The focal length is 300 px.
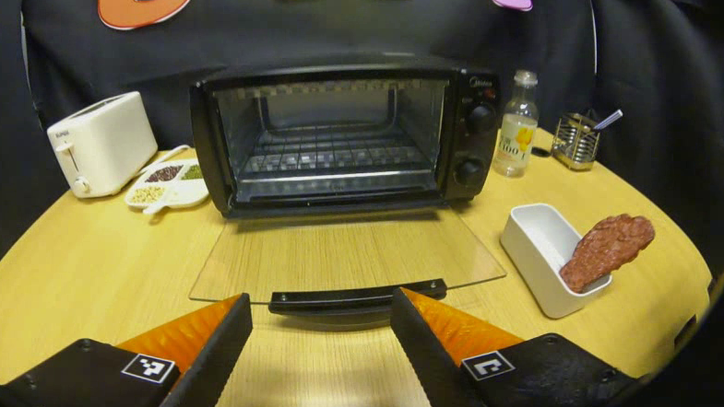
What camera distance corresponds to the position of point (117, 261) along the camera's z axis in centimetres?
25.1

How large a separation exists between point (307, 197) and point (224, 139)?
116mm

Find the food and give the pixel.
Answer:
(608, 250)

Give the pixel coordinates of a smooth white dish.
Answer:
[540, 251]

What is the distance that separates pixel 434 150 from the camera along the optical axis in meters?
0.324

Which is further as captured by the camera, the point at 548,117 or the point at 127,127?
the point at 548,117

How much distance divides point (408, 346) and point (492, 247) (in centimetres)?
21.7

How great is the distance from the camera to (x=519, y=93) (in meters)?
0.369

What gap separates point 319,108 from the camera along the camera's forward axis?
19.29 inches

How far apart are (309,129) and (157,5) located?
48.5 cm

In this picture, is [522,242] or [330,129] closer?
[522,242]

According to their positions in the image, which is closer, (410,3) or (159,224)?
(159,224)

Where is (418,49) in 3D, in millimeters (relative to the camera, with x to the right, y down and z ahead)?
(140, -390, 575)

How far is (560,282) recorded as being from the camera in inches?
8.05

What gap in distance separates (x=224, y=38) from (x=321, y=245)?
20.46 inches

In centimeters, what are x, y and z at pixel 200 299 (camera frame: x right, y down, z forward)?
(-14.5, 10.7, 23.1)

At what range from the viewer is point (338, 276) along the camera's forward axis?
27.0 centimetres

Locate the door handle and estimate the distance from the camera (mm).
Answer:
(356, 296), 212 mm

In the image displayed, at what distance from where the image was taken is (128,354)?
0.205 feet

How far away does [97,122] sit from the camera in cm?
29.6
